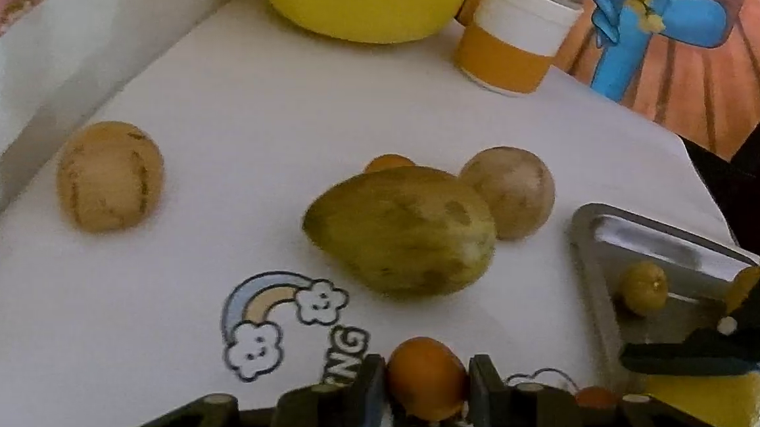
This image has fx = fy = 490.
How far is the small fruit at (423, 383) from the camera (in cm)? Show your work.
True size ≈ 2.3 cm
Edge pixels: (402, 405), (453, 355)
Size in the image = sqrt((453 - 402)^2 + (405 - 355)^2) = 71 px
Distance from the camera = focal length * true size / size in the image = 490 * 2.3 / 71 = 15.9 cm
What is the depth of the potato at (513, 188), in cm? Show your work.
True size ≈ 4.7 cm
Edge pixels: (488, 149), (538, 228)
Size in the image = sqrt((538 - 488)^2 + (228 - 149)^2) = 93 px
Distance from the camera = focal length * true size / size in the image = 490 * 4.7 / 93 = 24.8 cm
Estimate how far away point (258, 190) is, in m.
0.218
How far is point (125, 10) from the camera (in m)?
0.202
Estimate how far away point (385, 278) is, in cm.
18.2
